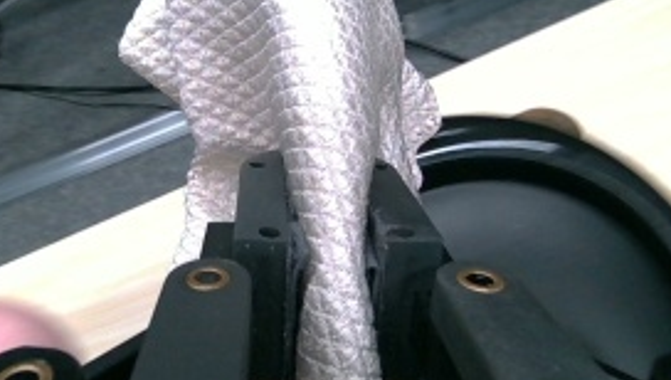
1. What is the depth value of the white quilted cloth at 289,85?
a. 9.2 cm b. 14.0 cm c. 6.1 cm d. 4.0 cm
a
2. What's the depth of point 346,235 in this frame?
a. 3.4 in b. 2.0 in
a
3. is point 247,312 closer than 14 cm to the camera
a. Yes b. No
a
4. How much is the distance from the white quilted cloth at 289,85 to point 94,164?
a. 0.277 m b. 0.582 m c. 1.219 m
c
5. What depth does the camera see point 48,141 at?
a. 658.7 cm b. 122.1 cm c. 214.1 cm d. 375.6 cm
b
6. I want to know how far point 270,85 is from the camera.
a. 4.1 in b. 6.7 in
a
